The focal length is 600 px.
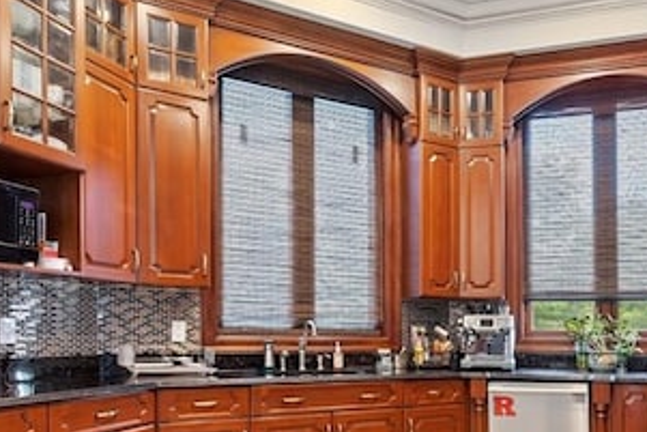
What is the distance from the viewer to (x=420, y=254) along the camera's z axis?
3903mm

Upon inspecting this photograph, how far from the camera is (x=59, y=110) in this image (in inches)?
114

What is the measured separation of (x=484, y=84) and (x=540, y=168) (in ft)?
2.25

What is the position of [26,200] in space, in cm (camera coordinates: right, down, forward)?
(-122, -3, 274)

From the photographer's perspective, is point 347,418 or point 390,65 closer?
point 347,418

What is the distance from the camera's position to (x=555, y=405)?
127 inches

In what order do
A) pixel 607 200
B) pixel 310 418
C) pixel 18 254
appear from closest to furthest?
pixel 18 254, pixel 310 418, pixel 607 200

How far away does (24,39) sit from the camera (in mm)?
2794

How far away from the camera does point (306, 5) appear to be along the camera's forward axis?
3781 mm

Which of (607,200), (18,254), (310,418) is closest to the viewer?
(18,254)

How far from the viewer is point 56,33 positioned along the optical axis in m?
2.95

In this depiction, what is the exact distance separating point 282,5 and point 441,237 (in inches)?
66.0

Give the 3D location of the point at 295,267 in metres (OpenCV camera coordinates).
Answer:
(-0.16, 0.35, 3.90)

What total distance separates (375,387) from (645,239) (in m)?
2.05

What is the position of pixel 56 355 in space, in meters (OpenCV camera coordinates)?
(-1.30, 0.72, 3.09)

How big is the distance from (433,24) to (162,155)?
1.95 m

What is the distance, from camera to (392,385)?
11.0 ft

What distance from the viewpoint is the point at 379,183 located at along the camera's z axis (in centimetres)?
420

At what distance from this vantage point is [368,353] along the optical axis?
3.91 meters

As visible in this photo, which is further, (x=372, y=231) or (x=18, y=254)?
(x=372, y=231)

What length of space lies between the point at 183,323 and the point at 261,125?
1.34 metres

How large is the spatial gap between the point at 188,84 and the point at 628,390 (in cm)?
299

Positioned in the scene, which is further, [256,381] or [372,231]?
[372,231]
